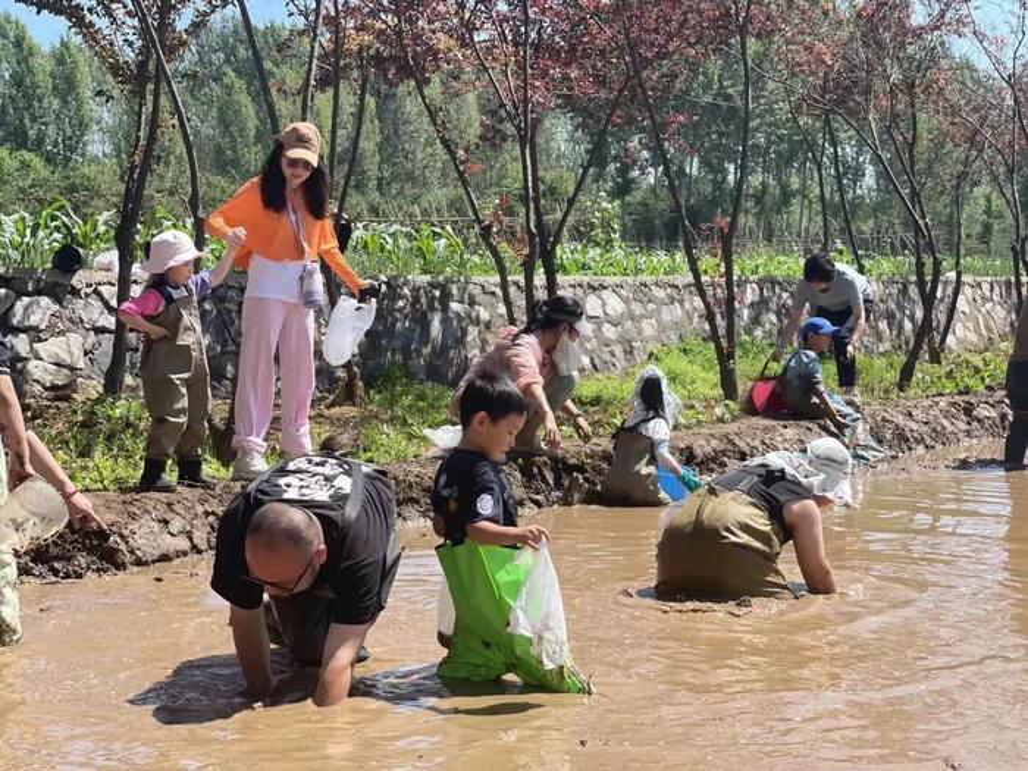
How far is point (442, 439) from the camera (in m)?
6.074
